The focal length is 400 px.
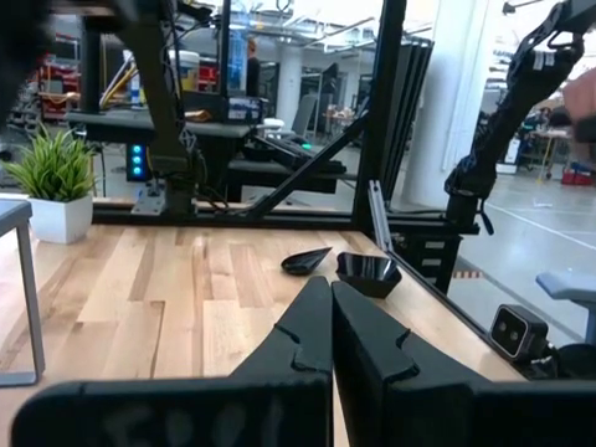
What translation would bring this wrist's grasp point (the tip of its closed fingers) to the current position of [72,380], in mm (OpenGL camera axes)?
(-203, -114, -230)

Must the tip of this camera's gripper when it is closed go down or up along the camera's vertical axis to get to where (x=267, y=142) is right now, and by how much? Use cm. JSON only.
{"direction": "up", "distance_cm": 26.3}

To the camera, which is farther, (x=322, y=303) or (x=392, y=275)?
(x=392, y=275)

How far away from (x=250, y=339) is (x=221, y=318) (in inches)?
2.09

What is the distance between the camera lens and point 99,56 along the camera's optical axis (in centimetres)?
109.8

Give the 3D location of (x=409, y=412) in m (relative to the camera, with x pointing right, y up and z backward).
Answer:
(0.015, -0.025, -0.053)

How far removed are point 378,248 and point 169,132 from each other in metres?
0.42

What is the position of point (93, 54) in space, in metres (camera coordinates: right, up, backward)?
(-0.553, 0.459, -1.084)

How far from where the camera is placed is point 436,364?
6.3 centimetres

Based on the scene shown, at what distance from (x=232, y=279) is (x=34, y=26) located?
14.82 inches

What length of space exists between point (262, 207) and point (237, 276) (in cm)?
24.0

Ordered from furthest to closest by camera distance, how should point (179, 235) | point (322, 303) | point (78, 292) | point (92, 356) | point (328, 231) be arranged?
point (328, 231), point (179, 235), point (78, 292), point (92, 356), point (322, 303)

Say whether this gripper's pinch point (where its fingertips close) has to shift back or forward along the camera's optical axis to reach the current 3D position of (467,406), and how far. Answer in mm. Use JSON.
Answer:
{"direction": "back", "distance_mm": 71}

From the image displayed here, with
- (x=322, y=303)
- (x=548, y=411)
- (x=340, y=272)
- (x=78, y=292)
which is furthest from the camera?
(x=340, y=272)

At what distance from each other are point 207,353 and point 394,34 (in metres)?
0.62

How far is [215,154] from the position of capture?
3.570 feet

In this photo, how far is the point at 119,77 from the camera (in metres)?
1.22

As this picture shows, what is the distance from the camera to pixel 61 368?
1.158 feet

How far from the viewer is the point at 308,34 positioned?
12.738 feet

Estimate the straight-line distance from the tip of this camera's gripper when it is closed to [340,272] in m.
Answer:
0.46

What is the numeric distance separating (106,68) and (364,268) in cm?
102.8

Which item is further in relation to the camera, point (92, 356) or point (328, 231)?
point (328, 231)

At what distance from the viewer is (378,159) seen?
807 millimetres

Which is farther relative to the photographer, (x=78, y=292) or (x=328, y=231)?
(x=328, y=231)

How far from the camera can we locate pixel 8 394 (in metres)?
0.32

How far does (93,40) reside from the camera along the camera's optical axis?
3.524 feet

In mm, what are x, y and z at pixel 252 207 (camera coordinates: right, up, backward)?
(-89, 30, -787)
